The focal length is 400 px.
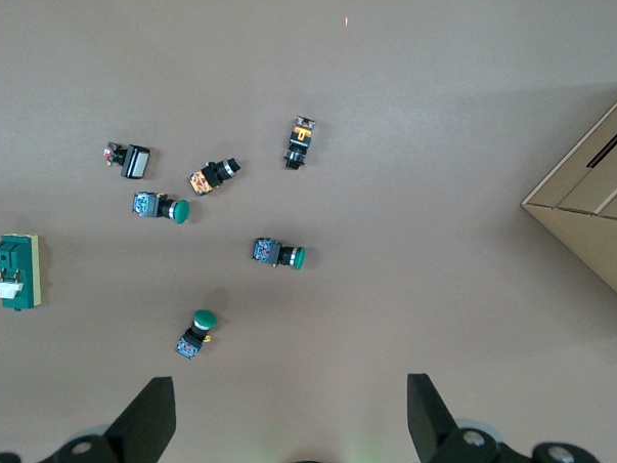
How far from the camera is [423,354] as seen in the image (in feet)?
2.164

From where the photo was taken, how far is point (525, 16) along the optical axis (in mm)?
571

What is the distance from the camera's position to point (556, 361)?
2.129ft

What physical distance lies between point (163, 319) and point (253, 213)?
0.789 feet

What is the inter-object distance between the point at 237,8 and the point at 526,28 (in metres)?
0.426

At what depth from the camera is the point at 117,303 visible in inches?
26.53

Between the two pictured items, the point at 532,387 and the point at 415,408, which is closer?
the point at 415,408

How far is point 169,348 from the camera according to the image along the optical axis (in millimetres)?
682

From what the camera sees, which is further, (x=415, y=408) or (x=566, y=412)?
(x=566, y=412)

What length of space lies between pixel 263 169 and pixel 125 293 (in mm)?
315

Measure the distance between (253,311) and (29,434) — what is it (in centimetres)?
48.3

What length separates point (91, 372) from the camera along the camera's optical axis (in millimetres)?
697

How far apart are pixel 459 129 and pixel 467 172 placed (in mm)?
67

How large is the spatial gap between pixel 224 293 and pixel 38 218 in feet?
1.083

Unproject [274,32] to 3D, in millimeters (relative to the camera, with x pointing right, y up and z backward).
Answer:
(-50, 297, -593)

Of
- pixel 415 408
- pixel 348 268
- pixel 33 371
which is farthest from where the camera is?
pixel 33 371

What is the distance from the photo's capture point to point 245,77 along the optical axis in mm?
605

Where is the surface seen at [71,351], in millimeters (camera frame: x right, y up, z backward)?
(-415, -210, -693)

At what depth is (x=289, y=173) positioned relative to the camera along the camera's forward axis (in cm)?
62.4

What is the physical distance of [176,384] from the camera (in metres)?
0.692

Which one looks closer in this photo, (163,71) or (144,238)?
(163,71)

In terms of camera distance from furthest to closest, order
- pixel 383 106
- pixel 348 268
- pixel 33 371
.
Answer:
pixel 33 371 → pixel 348 268 → pixel 383 106

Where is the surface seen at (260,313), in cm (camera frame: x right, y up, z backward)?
(-8.0, -13.8, -66.3)
